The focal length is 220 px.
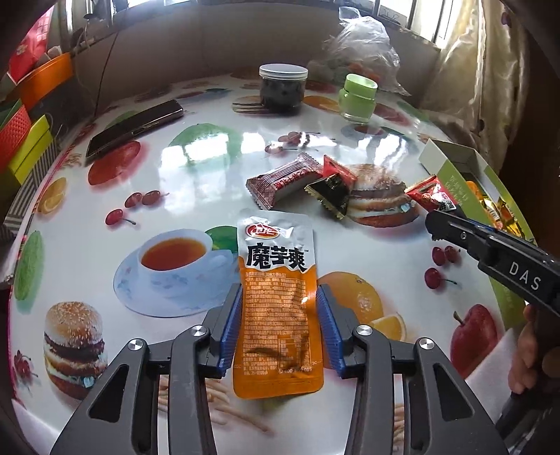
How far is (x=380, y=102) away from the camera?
344mm

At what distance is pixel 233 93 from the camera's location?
30.7cm

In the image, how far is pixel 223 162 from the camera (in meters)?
0.20

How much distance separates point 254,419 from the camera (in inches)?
3.53

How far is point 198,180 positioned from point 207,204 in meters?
0.03

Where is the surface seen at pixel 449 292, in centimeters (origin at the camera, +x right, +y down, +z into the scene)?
(14.5, 4.9, 13.5)

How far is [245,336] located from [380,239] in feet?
0.41

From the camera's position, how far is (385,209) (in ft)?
0.58

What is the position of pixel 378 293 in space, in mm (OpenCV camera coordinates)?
(70, 41, 135)

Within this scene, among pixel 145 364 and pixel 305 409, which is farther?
pixel 305 409

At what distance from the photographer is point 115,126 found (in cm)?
23.6

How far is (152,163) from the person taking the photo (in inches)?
7.72

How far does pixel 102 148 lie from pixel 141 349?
0.29 meters

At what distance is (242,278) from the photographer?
0.12 meters

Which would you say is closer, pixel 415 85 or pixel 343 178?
pixel 343 178

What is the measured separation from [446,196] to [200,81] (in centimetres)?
49.1

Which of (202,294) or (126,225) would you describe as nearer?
(202,294)
